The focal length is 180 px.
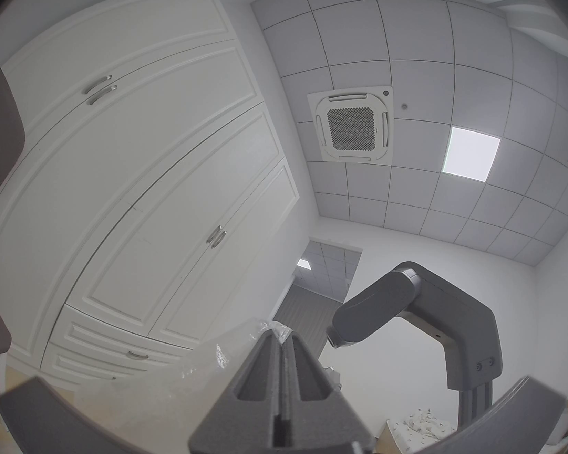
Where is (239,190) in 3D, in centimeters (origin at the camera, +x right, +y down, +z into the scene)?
(-23.8, -20.2, 94.8)

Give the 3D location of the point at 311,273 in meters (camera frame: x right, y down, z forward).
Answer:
(0.911, 1.514, 5.650)

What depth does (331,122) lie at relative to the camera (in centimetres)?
186.1

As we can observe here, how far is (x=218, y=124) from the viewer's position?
751mm

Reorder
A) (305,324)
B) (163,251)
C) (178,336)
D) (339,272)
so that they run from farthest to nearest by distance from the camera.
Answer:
(305,324) > (339,272) > (178,336) > (163,251)

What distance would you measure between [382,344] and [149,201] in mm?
2536

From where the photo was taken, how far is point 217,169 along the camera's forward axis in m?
0.808

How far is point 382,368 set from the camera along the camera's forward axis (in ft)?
5.028

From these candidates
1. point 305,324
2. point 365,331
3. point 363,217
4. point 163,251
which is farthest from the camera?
point 305,324

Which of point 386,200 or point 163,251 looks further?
point 386,200

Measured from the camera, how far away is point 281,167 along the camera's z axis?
1218 mm

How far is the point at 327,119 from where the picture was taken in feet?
6.127

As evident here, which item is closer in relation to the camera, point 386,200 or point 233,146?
point 233,146

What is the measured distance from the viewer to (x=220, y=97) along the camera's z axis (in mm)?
719

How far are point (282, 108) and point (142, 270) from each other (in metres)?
2.136

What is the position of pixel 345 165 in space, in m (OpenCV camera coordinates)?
(0.814, -0.828, 2.253)

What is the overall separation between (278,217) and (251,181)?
1.235 feet

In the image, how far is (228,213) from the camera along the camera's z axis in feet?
3.017

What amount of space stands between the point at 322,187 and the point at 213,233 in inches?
89.43

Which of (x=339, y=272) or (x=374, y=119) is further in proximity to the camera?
(x=339, y=272)

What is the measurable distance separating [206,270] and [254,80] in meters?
1.078

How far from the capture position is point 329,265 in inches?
183.62

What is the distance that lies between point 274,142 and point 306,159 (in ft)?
5.139
